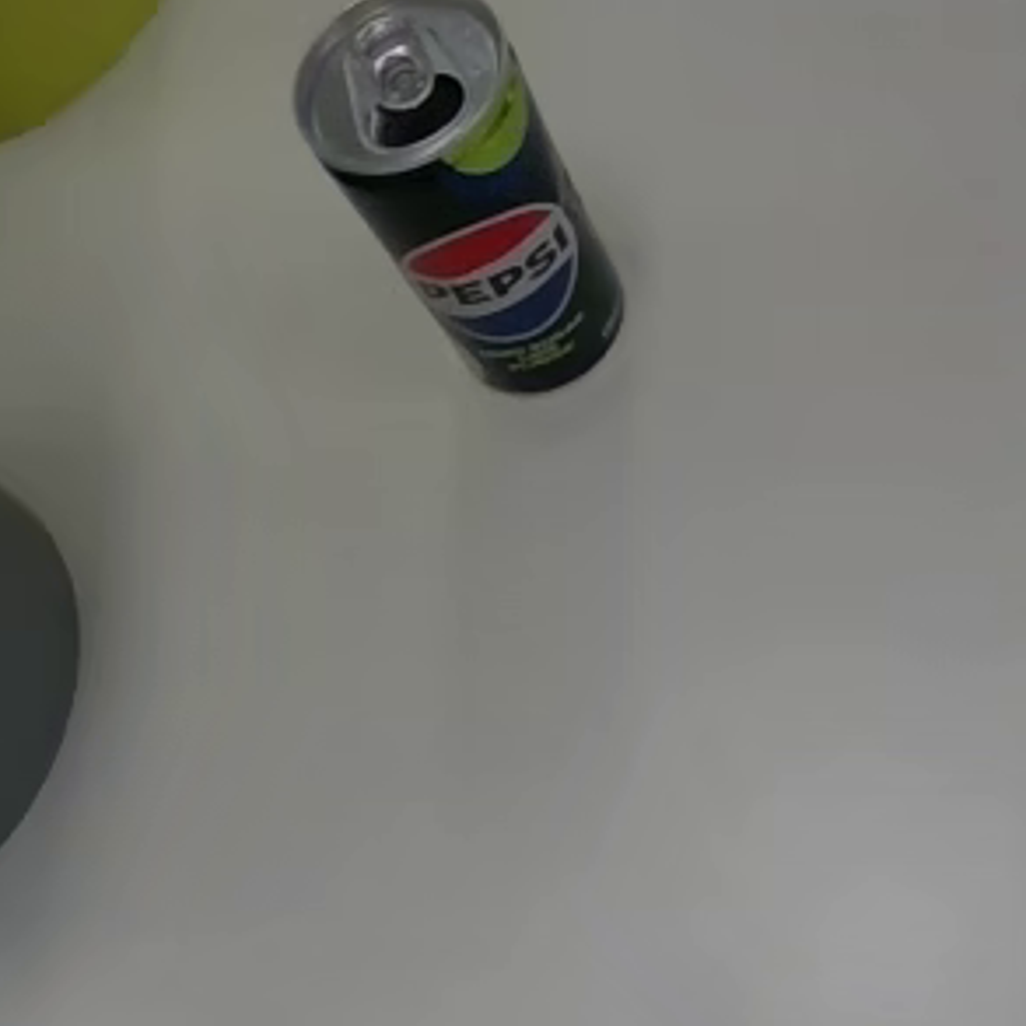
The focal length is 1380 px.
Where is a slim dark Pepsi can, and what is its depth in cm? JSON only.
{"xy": [463, 190], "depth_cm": 31.5}
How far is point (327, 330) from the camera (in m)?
0.424
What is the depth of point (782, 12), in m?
0.424
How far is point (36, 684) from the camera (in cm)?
38.8
